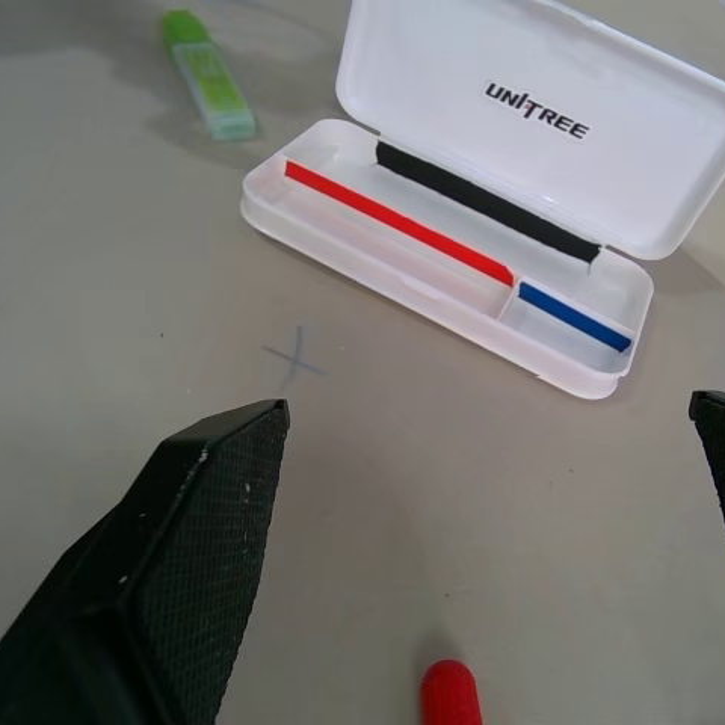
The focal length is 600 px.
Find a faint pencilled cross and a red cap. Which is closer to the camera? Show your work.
Faint pencilled cross: pixel (292, 358), depth ≈ 24.7 cm
Red cap: pixel (449, 698), depth ≈ 17.7 cm
Comparison: 17.7 < 24.7
Closer to the camera: red cap
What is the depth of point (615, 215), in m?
0.333
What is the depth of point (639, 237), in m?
0.336
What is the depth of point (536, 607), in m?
0.205
